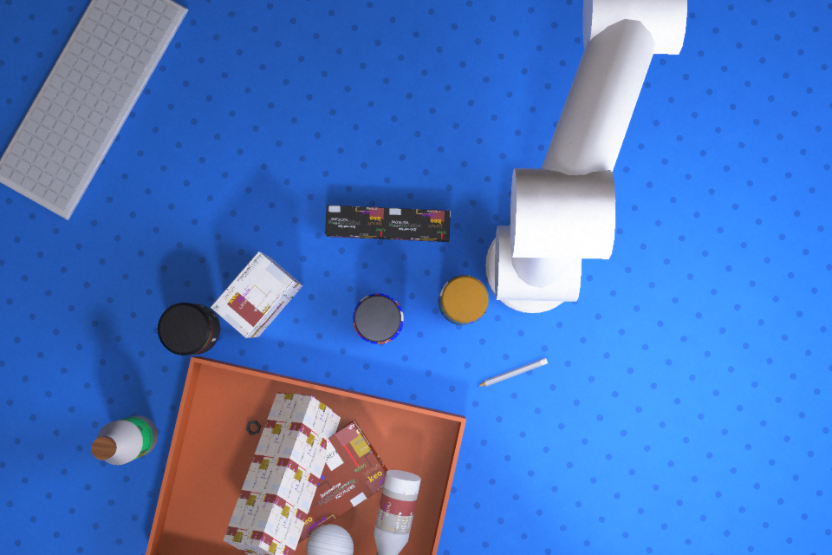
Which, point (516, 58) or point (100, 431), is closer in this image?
point (100, 431)

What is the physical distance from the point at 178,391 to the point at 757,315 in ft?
2.82

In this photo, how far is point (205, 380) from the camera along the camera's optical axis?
207.1 cm

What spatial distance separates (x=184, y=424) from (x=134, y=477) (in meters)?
0.12

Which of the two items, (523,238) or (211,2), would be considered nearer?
(523,238)

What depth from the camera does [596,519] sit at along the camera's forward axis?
6.778 ft

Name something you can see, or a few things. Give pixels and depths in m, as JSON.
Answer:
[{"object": "keyboard", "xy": [87, 100], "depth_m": 2.074}, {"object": "can", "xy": [188, 329], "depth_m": 1.967}]

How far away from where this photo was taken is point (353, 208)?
204.2 centimetres

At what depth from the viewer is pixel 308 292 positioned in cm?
207.9

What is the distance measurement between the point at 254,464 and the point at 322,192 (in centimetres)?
41.3

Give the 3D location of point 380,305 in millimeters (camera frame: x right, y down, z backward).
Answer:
(-49, 39, -1962)

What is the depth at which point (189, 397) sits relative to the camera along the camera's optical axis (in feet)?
6.66

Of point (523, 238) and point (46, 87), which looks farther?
point (46, 87)

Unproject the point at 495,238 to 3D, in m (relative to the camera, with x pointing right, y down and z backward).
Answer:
(0.115, -0.057, -2.051)

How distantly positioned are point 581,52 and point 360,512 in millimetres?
754

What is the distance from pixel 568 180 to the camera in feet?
5.31

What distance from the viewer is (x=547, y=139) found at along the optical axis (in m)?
2.09

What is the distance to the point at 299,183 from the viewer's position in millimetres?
2086
